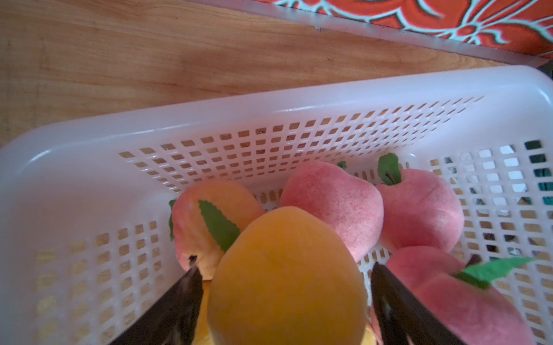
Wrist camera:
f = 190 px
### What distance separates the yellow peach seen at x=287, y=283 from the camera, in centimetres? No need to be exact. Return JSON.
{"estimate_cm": 7}

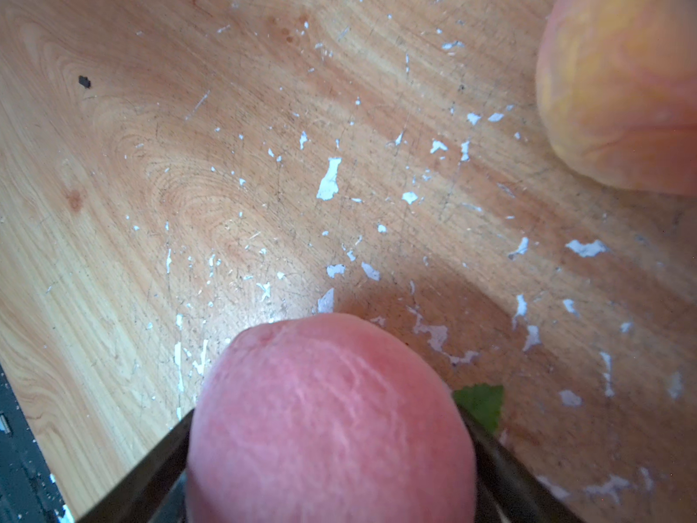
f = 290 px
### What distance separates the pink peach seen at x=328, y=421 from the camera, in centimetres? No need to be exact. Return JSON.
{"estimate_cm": 6}

